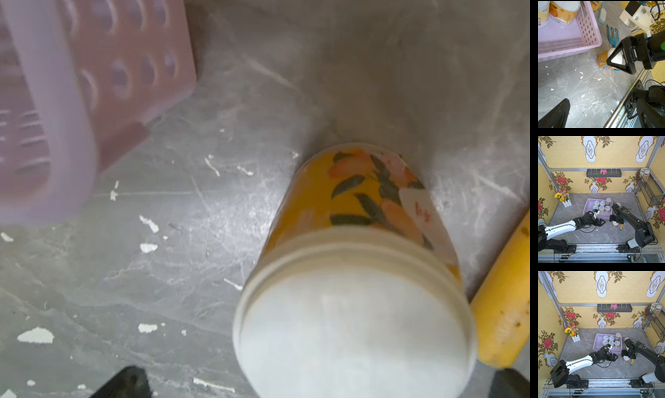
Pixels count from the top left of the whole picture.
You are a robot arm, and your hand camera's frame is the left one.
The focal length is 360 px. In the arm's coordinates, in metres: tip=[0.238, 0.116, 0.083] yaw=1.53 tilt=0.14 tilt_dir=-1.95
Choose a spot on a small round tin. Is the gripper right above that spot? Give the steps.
Small round tin: pixel (353, 303)
Spot straight below the gripper: (316, 362)
Gap right in the image ≈ 0.010 m
Gap up in the image ≈ 0.022 m
Image right, in the arm's axes = (cos(yaw), sin(yaw)) = (cos(1.53), sin(1.53)) = (0.041, 0.999)
Image up, in the arm's axes = (-sin(yaw), cos(yaw)) = (-0.999, 0.041)
Move = gap right × image right + gap up × image up = 0.010 × (0.041, 0.999) + 0.022 × (-0.999, 0.041) = (-0.022, 0.011) m
Goal = tip + move = (0.238, 0.116) + (-0.022, 0.011) = (0.216, 0.127) m
Distance to move = √((-0.022)² + 0.011²) = 0.025 m
Lined up (within 0.02 m)? 0.025 ≥ 0.02, so no
